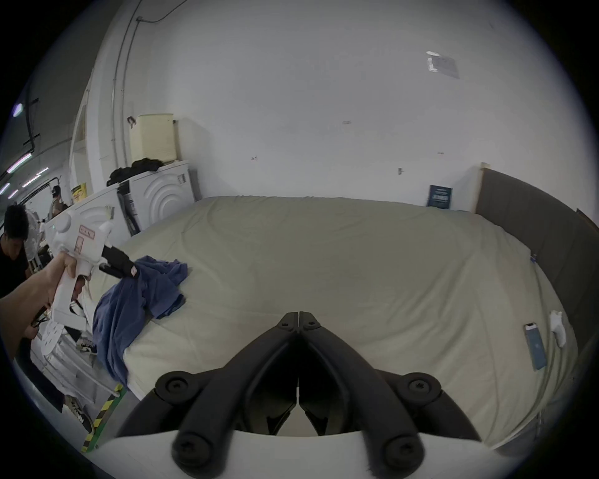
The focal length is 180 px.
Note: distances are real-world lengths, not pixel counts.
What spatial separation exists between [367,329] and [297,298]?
0.155 meters

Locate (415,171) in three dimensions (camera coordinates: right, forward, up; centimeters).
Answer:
(73.7, 92.5, 43.6)

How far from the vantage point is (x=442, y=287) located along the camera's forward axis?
0.334 meters

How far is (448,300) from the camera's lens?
29.7 centimetres

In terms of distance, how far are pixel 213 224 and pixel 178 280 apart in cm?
41.1

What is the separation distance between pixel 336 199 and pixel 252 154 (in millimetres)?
666

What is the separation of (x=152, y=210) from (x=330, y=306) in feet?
4.038

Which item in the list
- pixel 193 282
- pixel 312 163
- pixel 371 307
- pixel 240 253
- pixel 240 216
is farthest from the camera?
pixel 312 163

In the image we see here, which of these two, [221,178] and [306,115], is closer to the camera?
[306,115]

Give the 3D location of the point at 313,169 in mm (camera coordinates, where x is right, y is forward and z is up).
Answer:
(87, 1093, 457)

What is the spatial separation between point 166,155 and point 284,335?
162.4 cm

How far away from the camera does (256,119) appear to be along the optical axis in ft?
3.270

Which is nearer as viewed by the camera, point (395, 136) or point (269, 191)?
point (395, 136)

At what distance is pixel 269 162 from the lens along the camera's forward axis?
1.135 m

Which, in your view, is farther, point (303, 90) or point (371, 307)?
point (303, 90)

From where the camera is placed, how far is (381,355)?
23.0 centimetres

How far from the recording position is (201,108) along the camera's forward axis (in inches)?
39.60

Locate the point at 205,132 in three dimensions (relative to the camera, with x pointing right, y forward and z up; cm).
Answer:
(-74.2, 110.7, 84.5)

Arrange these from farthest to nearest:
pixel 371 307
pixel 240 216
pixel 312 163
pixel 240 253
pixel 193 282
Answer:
pixel 312 163 → pixel 240 216 → pixel 240 253 → pixel 193 282 → pixel 371 307

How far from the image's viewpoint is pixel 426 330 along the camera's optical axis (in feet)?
0.828

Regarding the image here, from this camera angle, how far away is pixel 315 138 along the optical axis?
39.02 inches

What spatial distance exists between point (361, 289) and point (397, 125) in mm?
1025

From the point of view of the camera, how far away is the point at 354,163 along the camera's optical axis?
1.011 m
